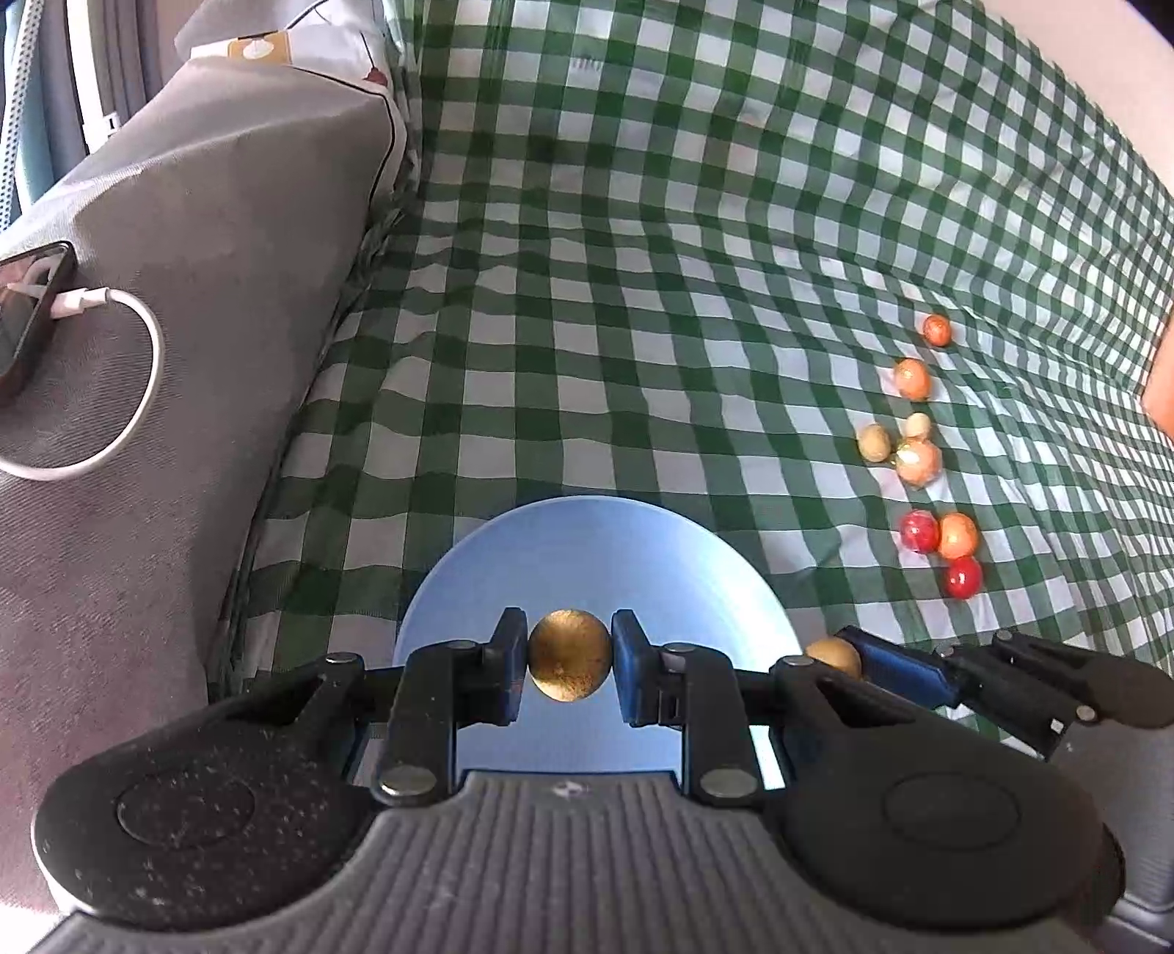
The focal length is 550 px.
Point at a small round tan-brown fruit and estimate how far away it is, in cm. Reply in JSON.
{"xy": [569, 650], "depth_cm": 13.0}
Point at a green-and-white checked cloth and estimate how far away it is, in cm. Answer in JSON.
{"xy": [670, 260], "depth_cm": 46.7}
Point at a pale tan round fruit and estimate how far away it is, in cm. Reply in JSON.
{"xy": [874, 442], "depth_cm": 36.9}
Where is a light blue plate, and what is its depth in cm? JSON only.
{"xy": [596, 555], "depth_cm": 27.8}
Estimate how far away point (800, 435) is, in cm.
37.8
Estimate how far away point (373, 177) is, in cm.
35.0
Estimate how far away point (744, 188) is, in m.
0.503
